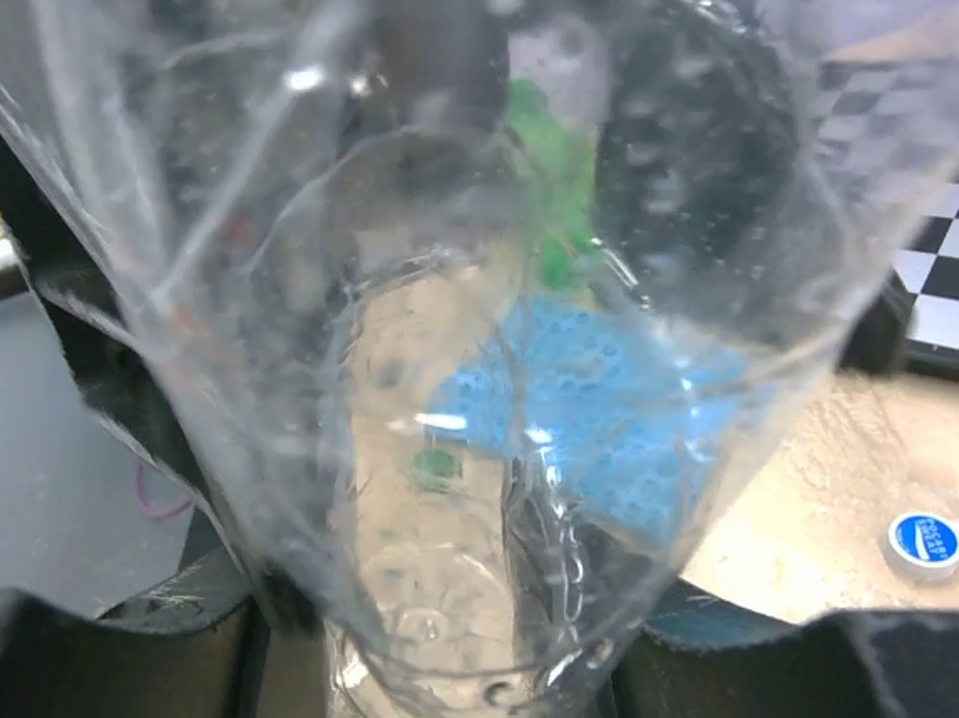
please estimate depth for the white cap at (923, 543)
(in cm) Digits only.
30.6
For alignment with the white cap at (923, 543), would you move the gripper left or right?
right
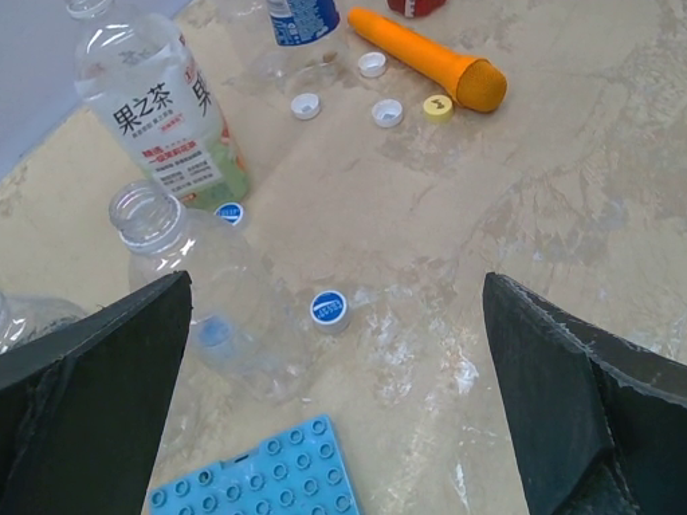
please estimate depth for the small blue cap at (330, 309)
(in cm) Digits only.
39.9
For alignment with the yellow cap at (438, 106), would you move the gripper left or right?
right
